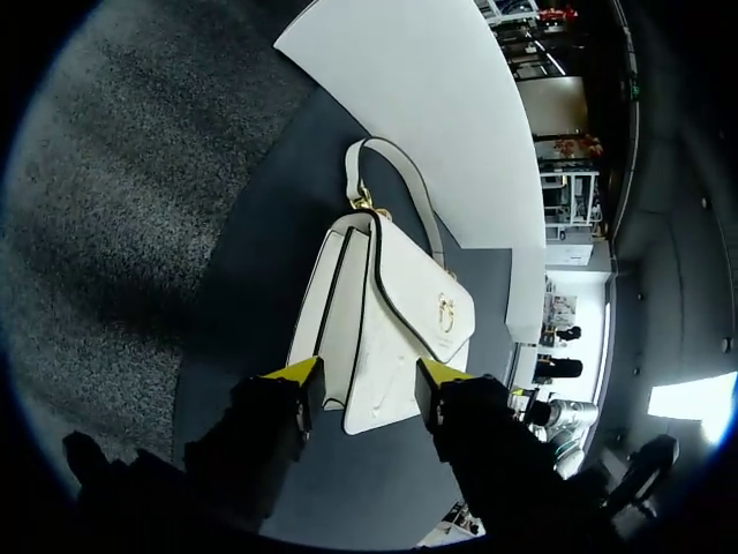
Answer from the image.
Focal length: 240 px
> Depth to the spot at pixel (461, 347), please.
243 mm from the camera.
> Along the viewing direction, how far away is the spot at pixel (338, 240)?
About 169 mm.
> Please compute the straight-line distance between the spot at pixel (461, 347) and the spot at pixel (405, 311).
Approximately 135 mm.
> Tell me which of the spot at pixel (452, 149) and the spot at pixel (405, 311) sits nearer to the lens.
Going with the spot at pixel (405, 311).
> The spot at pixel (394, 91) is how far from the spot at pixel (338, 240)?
Just about 130 mm.
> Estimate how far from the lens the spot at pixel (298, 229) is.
About 165 mm from the camera.
